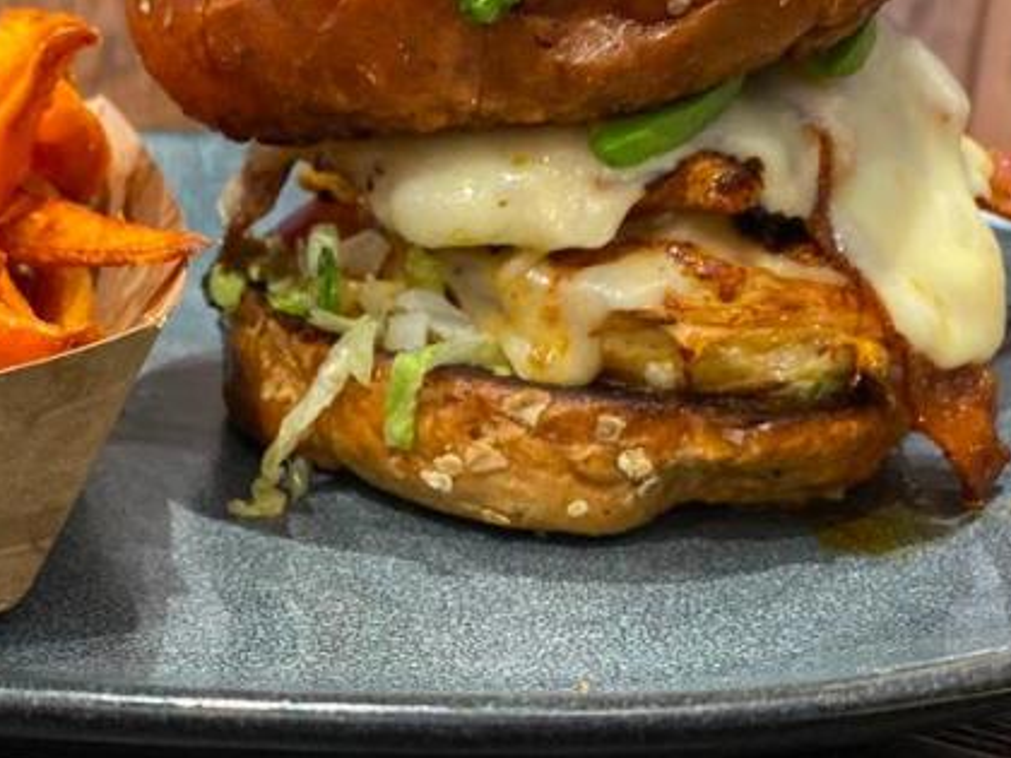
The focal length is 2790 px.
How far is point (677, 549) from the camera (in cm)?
39.8
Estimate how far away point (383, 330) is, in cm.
41.6
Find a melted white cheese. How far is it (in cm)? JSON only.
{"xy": [764, 128], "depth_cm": 39.5}
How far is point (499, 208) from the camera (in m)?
0.396
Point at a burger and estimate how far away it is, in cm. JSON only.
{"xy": [595, 90], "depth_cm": 38.2}
